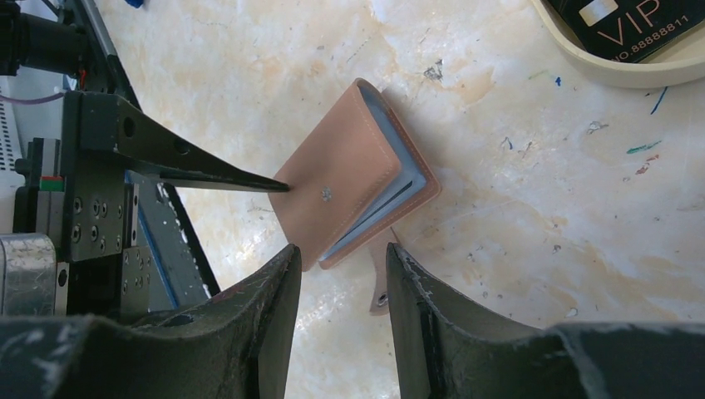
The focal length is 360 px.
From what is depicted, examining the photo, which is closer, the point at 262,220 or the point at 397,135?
the point at 397,135

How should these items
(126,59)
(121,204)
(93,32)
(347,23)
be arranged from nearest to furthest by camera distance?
(121,204) → (347,23) → (126,59) → (93,32)

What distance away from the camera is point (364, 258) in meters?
0.232

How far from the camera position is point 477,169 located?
7.30 inches

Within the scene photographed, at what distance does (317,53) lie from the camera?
0.245m

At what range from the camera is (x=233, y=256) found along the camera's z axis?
12.54 inches

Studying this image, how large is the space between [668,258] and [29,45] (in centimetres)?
61.2

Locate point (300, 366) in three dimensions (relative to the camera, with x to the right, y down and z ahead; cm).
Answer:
(-4.0, 12.7, 27.6)

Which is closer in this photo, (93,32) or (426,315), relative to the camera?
(426,315)

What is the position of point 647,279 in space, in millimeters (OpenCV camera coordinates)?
(122, 32, 147)

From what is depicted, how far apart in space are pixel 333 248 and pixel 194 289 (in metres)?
0.203

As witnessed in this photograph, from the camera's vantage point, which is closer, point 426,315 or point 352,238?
point 426,315

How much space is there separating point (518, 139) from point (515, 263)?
0.061m

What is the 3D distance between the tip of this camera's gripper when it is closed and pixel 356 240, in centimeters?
7.5

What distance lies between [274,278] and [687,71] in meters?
0.142

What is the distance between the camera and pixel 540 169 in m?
0.168

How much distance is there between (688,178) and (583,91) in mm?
52

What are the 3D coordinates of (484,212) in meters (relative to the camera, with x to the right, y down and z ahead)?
(0.068, 0.005, 0.185)

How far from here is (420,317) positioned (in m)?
0.080

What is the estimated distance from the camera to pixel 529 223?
172mm

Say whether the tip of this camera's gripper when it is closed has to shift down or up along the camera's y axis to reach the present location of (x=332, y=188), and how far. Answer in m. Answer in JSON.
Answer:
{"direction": "up", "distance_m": 0.028}

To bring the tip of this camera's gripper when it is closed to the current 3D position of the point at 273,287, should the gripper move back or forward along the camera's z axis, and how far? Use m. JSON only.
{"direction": "back", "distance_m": 0.051}

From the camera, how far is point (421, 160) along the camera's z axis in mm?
202

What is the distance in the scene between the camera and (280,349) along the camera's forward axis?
10.3 centimetres

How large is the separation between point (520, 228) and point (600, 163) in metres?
0.044

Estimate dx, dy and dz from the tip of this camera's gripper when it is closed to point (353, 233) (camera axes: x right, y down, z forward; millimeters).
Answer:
(5, -1, 69)

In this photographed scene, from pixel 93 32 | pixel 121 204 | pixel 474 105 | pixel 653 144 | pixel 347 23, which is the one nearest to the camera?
pixel 653 144
